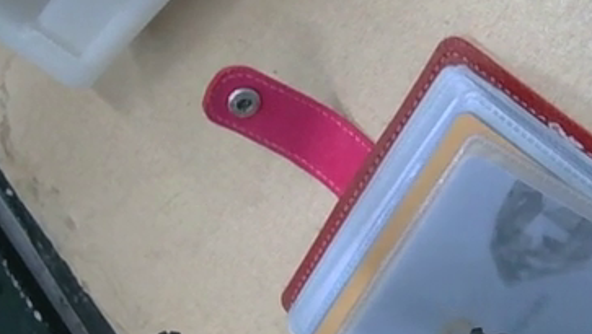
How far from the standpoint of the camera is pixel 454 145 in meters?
0.17

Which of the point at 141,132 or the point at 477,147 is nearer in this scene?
the point at 477,147

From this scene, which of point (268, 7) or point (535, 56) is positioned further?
point (268, 7)

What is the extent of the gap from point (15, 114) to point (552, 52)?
0.919 ft

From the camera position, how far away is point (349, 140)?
21.8cm

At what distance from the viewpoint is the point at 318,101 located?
0.22m

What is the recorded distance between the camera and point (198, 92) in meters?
0.27

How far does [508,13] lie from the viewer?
0.608 feet

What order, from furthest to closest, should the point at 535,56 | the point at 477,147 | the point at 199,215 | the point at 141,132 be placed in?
the point at 141,132
the point at 199,215
the point at 535,56
the point at 477,147

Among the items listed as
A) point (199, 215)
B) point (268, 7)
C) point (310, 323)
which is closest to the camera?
point (310, 323)

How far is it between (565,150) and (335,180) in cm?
7.8

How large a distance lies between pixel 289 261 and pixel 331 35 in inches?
3.02

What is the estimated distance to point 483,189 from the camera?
0.15 m

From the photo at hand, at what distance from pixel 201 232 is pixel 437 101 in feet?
0.41

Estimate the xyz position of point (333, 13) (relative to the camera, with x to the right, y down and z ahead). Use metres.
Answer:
(0.012, -0.048, 0.225)

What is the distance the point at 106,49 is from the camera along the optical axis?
251 millimetres

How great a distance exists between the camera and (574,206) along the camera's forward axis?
0.15 meters

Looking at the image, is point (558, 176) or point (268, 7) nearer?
point (558, 176)

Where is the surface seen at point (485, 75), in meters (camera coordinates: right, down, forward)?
(0.050, -0.024, 0.186)

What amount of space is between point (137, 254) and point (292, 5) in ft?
0.42

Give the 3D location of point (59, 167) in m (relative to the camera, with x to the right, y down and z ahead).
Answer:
(-0.110, 0.000, 0.339)

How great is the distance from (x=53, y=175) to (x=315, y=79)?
0.17 metres

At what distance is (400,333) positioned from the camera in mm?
168
